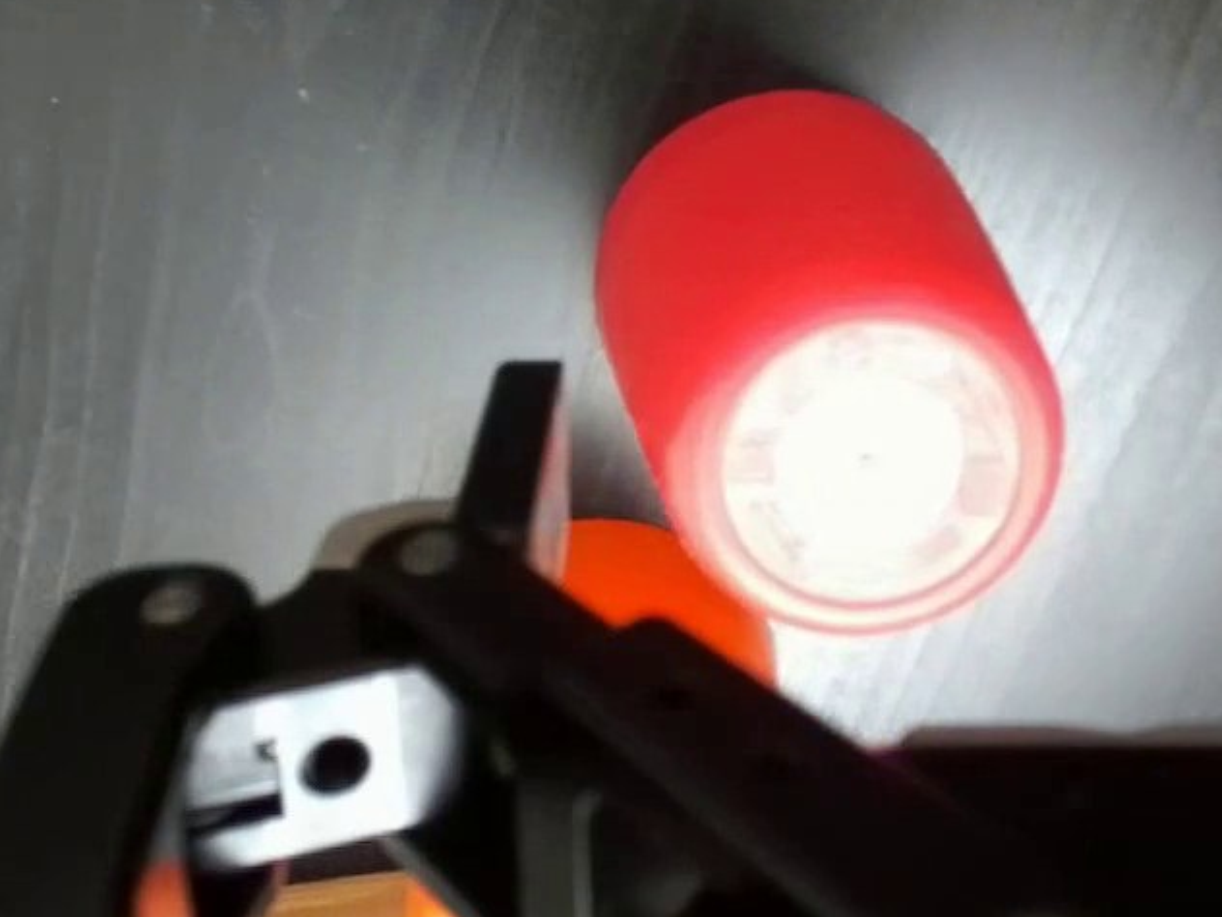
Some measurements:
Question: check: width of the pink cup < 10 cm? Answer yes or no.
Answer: yes

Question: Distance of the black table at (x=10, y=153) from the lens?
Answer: 25.8 cm

